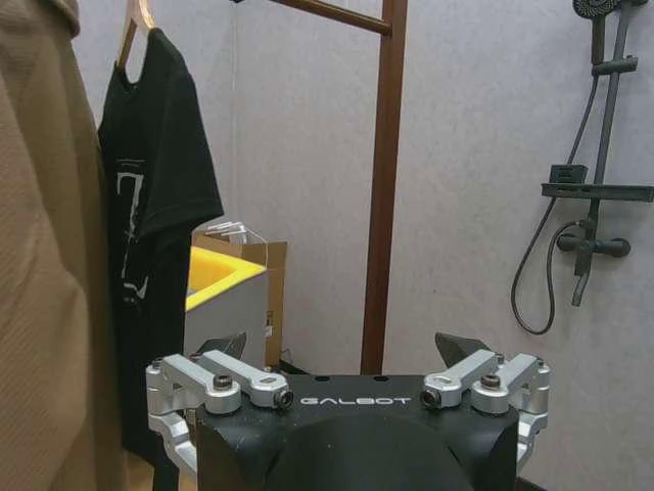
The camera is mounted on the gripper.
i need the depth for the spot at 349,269 1983 millimeters
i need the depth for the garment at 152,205 436 millimeters
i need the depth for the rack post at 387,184 848 millimeters
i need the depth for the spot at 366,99 1857 millimeters
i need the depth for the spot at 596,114 1249 millimeters
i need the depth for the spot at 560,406 1371 millimeters
